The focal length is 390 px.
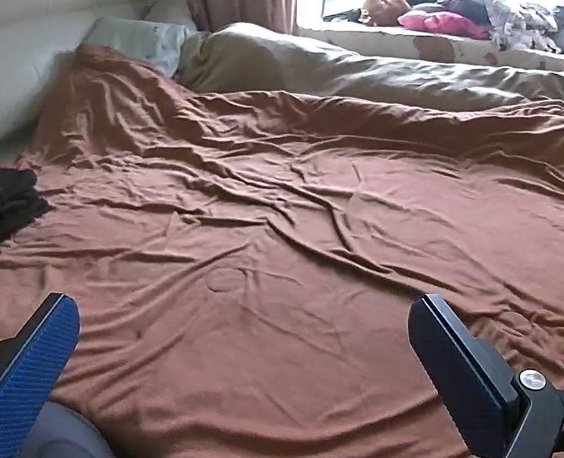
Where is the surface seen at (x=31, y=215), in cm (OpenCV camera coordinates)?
(-44.9, -1.2, 62.0)

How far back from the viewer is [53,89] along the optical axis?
1.122 metres

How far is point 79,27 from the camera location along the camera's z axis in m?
1.247

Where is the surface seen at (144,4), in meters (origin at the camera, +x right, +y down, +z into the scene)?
(-0.650, -1.067, 1.610)

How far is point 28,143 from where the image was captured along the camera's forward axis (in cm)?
105.7

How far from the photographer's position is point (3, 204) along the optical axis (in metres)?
0.561

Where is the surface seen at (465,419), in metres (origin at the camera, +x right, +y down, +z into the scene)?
(0.045, 0.048, 0.082)

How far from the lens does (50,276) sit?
0.484 meters

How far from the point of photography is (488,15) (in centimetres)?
151.8

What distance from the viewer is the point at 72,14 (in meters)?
1.219

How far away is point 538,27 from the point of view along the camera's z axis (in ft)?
5.043

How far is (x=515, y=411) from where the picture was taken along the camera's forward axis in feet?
0.219
